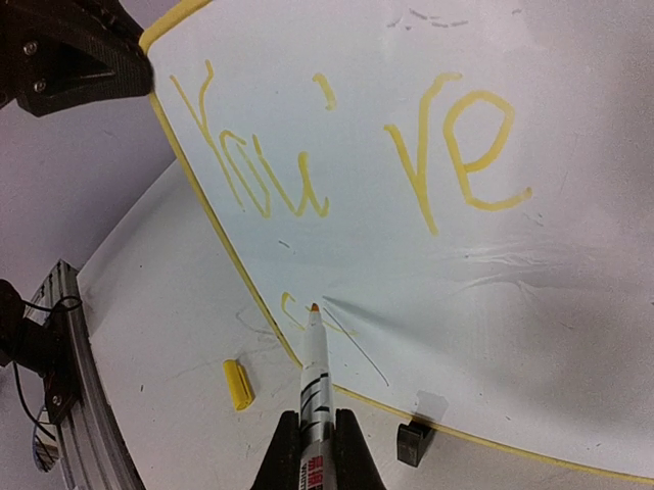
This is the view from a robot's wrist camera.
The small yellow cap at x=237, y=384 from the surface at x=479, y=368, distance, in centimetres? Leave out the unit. 19
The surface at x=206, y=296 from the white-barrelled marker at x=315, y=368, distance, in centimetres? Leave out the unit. 24
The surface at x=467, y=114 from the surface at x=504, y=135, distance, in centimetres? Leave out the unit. 1
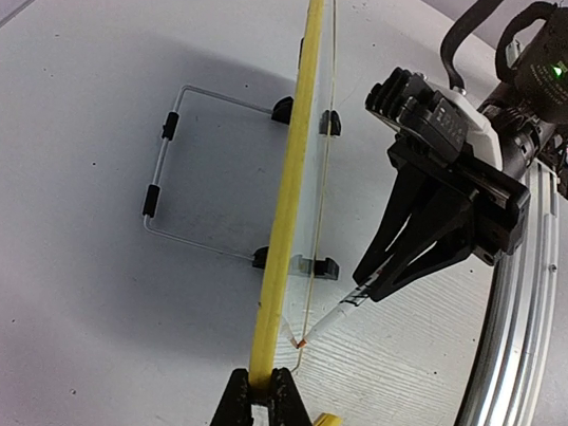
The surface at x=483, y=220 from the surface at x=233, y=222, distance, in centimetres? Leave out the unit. 20
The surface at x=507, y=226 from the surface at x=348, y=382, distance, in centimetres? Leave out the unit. 19
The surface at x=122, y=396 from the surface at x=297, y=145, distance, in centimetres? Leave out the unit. 25
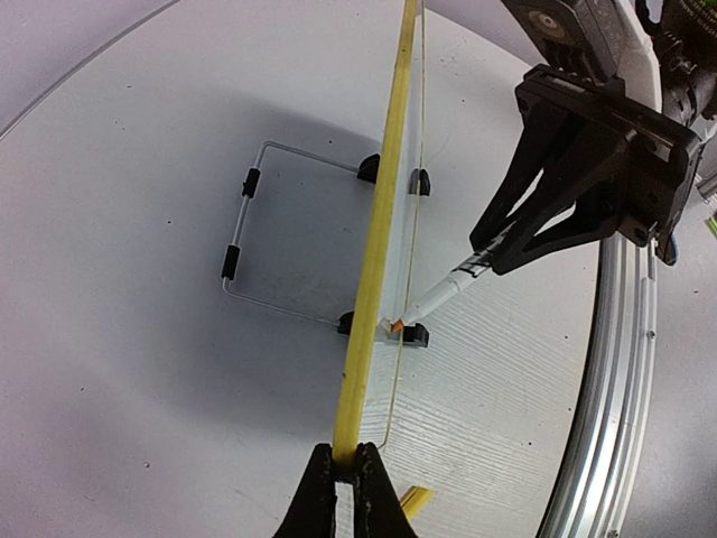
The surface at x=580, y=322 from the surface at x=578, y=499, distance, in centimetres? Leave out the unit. 19
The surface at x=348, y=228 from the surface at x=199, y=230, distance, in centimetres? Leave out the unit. 13
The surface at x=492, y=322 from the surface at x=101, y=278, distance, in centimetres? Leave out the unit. 35
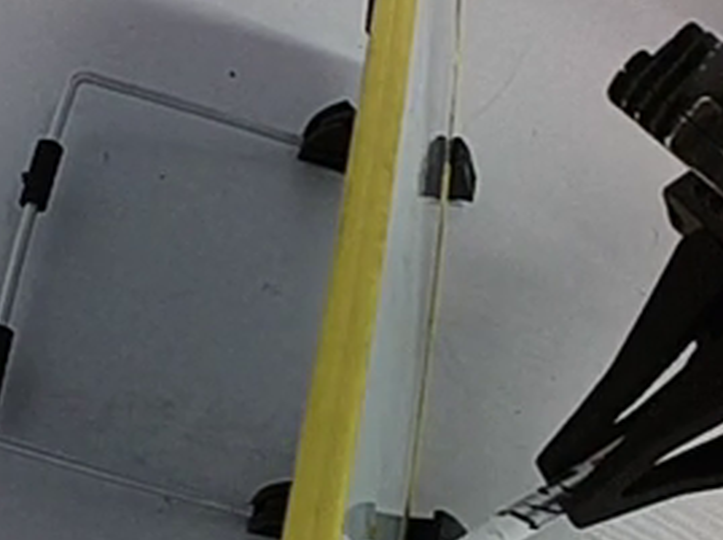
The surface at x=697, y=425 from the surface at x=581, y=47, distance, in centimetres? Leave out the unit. 29
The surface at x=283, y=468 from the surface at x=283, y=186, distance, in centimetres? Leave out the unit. 12
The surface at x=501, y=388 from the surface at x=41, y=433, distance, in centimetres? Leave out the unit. 17
